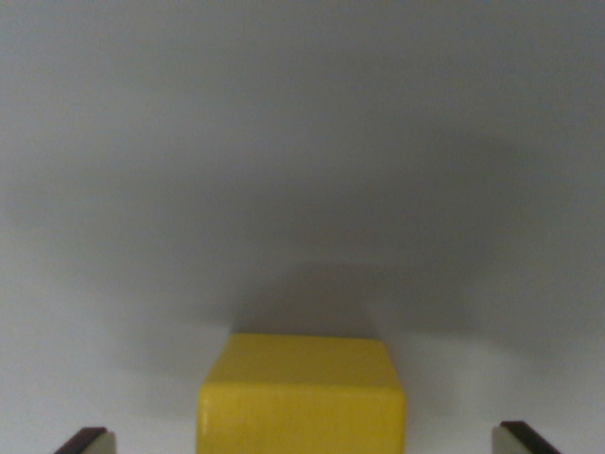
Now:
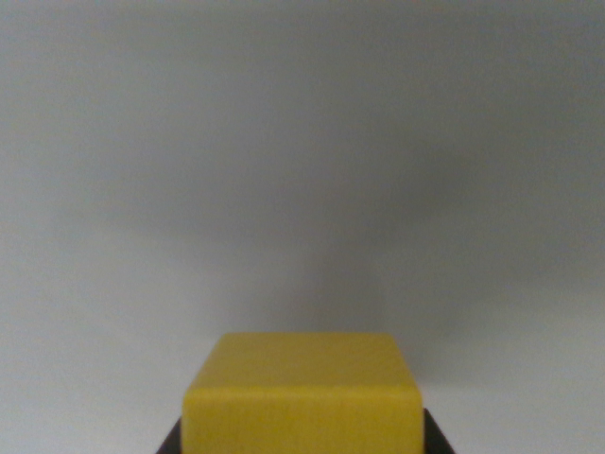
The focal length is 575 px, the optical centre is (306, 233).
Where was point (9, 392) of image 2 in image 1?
out of view
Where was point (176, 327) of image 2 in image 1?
[143, 316]
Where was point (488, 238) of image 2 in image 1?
[492, 215]
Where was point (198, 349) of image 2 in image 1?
[168, 340]
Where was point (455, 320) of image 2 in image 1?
[455, 307]
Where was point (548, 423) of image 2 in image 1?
[560, 422]
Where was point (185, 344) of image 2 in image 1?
[154, 335]
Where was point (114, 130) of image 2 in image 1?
[72, 93]
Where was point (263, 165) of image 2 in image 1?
[240, 133]
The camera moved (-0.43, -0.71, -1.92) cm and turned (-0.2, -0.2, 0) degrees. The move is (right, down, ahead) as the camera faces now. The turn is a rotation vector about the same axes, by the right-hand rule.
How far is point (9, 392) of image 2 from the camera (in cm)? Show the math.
Same point in image 1: out of view, so can't triangulate
Depth ≈ 18.5 cm
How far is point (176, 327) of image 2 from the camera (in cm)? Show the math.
Same point in image 1: (143, 316)
Lens distortion: small
Corrected for the turn = (143, 316) rotated by (0.2, 0.2, 0) degrees = (145, 314)
Parallax in x = 145 − 176 = -31 px
Pixels from centre = 145 − 306 = -161 px
Depth = (focal length × move right − pixels from centre × move ahead) / parallax = (575 × (-0.43) − (-161) × (-1.92)) / (-31) = (-247.25 − 309.12) / (-31) = -556.37 / (-31) = 17.9 cm
